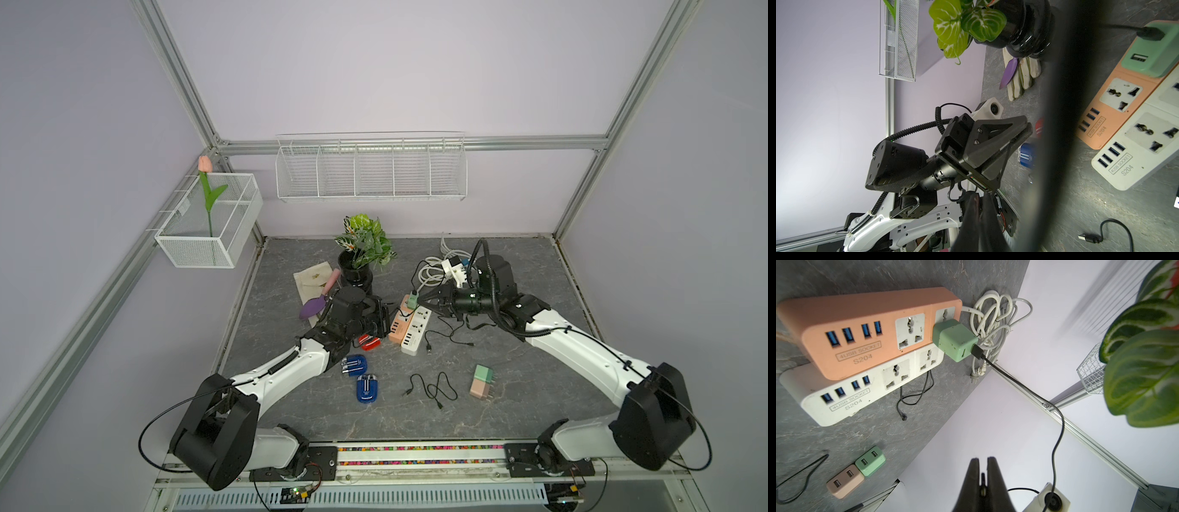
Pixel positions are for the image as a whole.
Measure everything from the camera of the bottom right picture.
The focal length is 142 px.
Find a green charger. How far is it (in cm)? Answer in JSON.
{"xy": [953, 339], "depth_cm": 16.7}
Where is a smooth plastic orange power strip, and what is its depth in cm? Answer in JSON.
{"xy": [863, 332], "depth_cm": 11.4}
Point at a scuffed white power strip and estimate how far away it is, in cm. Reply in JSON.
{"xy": [841, 399], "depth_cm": 13.2}
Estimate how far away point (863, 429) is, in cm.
22.9
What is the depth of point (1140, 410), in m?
0.088
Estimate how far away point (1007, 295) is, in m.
0.313
